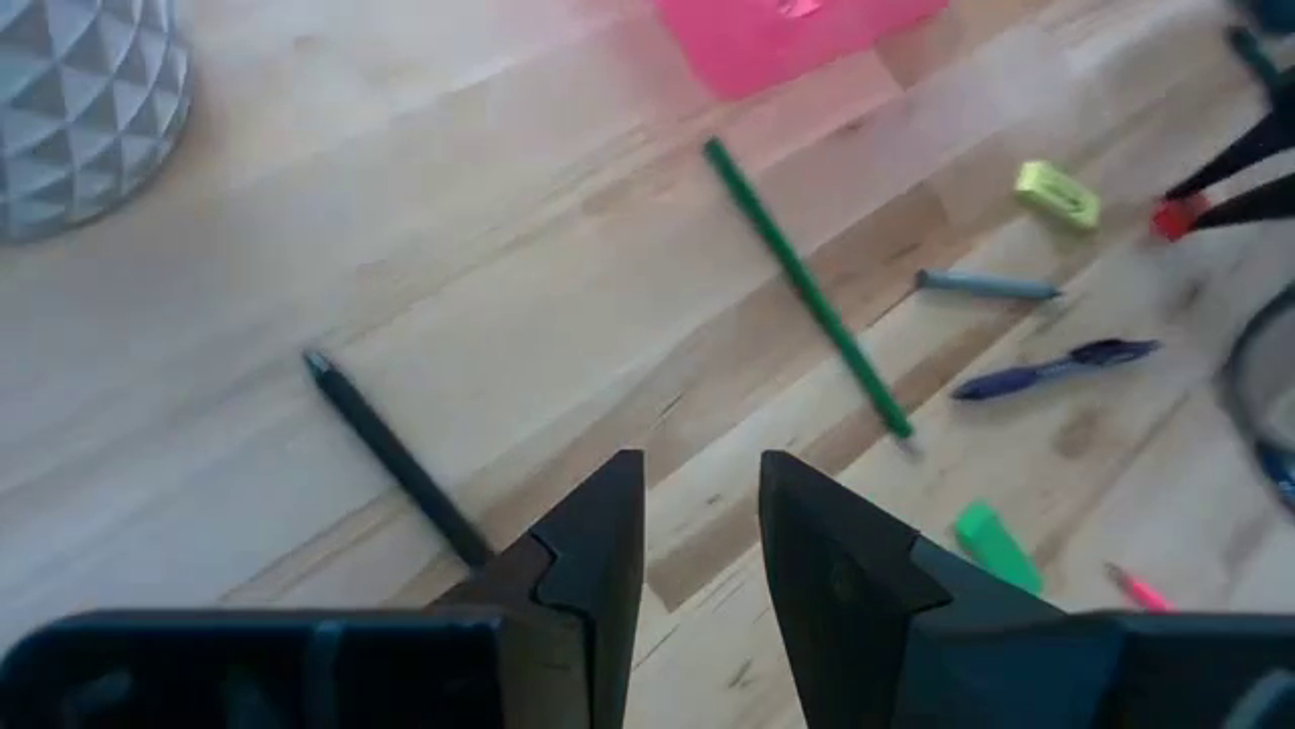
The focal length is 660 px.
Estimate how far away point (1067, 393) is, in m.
0.34
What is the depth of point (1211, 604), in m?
0.34
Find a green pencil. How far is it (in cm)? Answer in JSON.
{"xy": [721, 160], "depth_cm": 29.9}
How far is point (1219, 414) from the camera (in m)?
0.37
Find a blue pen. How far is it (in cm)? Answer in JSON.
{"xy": [1107, 353], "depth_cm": 34.1}
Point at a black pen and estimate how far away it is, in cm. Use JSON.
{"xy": [470, 545], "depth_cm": 23.8}
